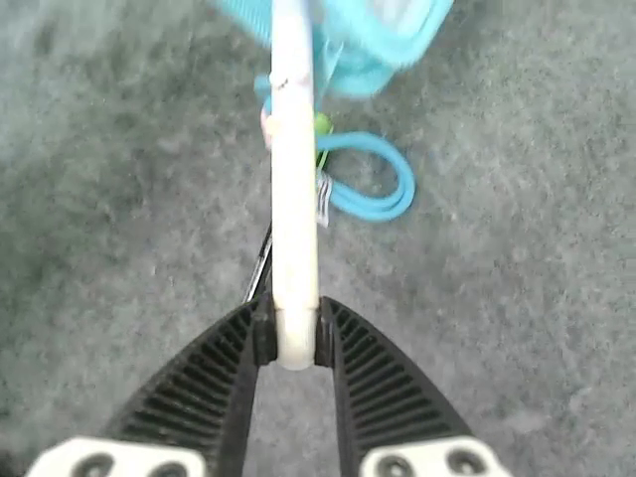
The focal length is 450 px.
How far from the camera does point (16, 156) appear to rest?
24.1cm

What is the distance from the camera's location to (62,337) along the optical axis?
9.61 inches

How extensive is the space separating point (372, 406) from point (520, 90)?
10.04 inches

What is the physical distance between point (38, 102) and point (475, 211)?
253mm

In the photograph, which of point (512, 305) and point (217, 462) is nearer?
point (217, 462)

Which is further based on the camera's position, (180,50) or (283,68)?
(180,50)

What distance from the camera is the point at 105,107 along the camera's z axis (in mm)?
246

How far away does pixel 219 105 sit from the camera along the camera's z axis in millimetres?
253

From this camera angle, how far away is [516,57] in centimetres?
28.2

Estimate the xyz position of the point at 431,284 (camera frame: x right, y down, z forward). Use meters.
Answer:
(0.061, 0.027, 0.261)

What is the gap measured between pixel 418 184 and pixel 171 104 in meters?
0.15

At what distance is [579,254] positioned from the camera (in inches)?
10.89

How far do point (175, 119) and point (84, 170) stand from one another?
5.6 centimetres

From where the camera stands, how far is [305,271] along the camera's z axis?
0.13 metres

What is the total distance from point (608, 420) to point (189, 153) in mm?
294

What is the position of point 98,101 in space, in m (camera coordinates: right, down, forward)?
(-0.125, -0.075, 0.245)

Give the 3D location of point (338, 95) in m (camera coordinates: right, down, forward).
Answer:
(0.007, -0.085, 0.265)

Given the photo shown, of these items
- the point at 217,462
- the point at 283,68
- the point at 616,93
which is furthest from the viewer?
the point at 616,93

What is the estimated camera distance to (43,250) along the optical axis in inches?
9.56

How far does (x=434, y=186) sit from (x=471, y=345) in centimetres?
9.6

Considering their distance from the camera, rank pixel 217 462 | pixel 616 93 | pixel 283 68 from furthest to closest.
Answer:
pixel 616 93, pixel 283 68, pixel 217 462

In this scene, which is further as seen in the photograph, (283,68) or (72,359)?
(72,359)

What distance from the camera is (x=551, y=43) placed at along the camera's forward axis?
0.29 m
